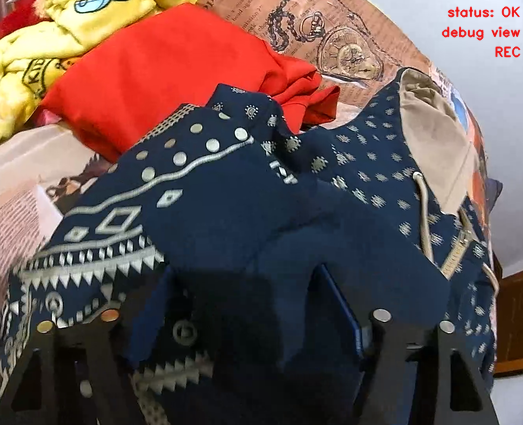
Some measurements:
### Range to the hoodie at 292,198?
12.5 centimeters.

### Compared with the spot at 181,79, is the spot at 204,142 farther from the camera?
no

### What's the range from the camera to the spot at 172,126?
Depth: 14.1 centimeters.

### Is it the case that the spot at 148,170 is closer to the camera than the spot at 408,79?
yes

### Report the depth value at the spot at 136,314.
Maybe 6.8 centimeters.

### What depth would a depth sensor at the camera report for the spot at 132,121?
Close to 15.1 centimeters.

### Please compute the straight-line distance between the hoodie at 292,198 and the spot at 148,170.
Around 8.1 centimeters, point to point.

